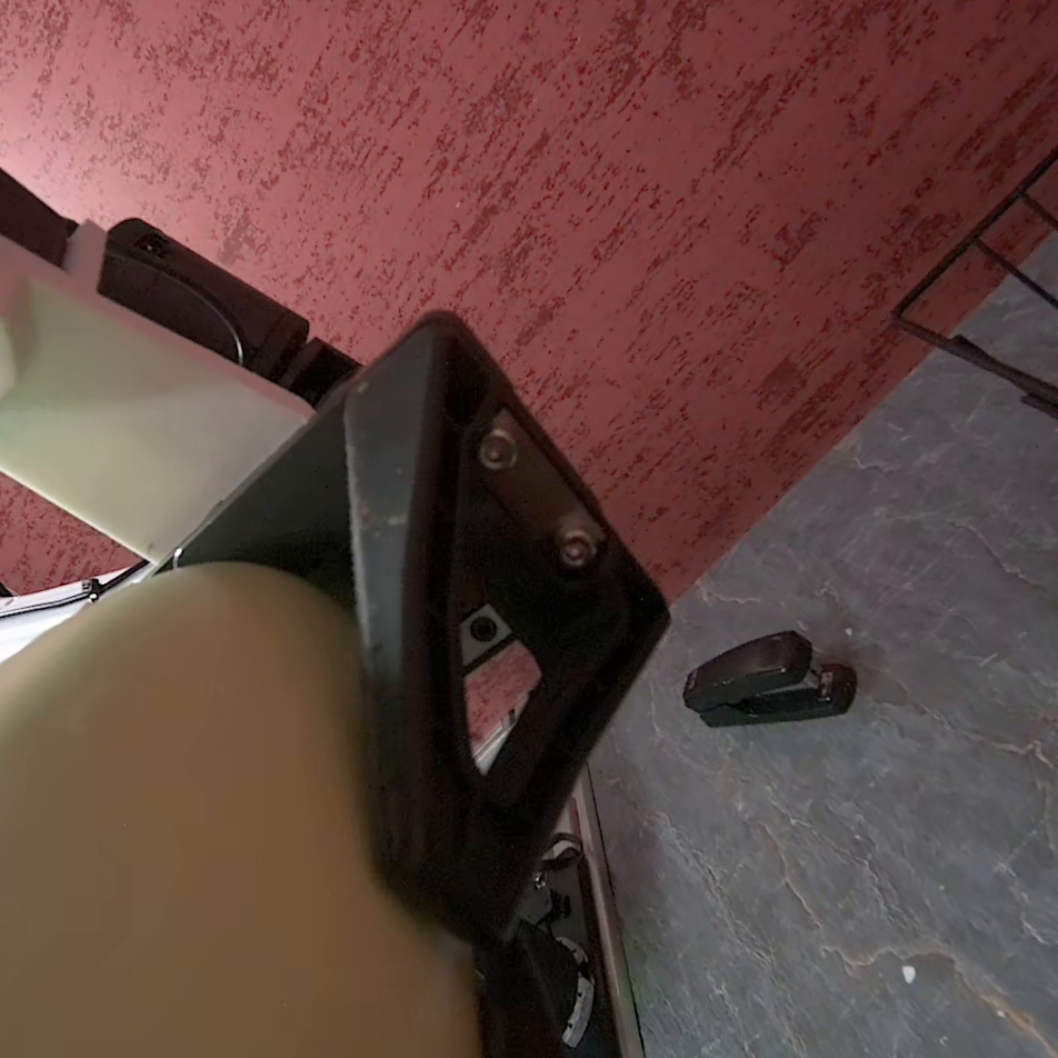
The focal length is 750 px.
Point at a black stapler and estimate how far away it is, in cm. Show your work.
Location: (767, 681)
Edges: (683, 685), (855, 670)
Apparent size = sqrt((855 - 683)^2 + (685 - 670)^2) = 173 px
Physical size ≈ 10.3 cm
Depth = focal length * physical size / apparent size = 750 * 10.3 / 173 = 44.7 cm
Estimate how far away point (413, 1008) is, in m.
0.064
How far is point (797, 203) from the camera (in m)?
0.565
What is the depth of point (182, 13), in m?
0.527
